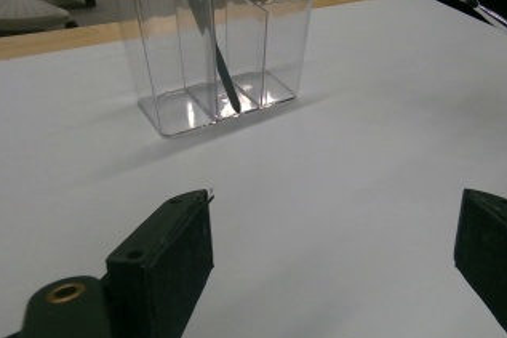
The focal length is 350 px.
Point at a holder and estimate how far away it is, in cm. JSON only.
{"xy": [216, 48], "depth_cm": 23.2}
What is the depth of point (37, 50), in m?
0.35
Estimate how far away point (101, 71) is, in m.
0.31
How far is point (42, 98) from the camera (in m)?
0.27
